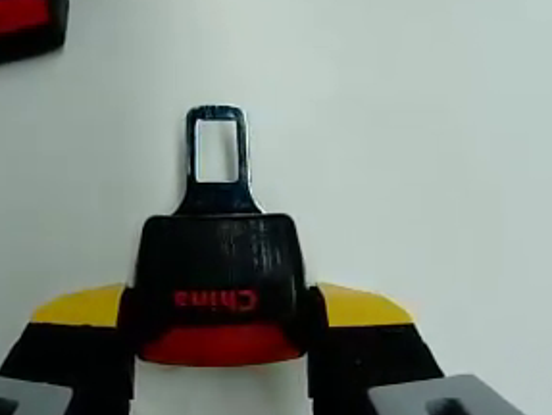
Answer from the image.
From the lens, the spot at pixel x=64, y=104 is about 14.9 cm away.
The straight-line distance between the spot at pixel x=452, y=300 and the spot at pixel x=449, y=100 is 9.2 cm.
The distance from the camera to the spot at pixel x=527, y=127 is 18.5 cm.
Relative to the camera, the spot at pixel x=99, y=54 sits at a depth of 15.9 cm.
